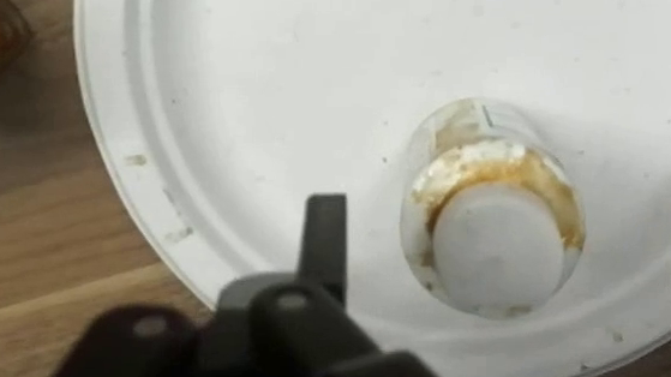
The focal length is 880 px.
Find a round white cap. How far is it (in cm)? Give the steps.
Position in the image: (498, 250)
Edges: (432, 250), (564, 250)
Apparent span = 564 - 432 = 132 px
Physical span ≈ 2.7 cm
Distance from the camera = focal length * physical span / apparent span = 880 * 2.7 / 132 = 18.0 cm
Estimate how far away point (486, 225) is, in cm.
17.8
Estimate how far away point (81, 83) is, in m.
0.263
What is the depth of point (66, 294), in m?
0.295
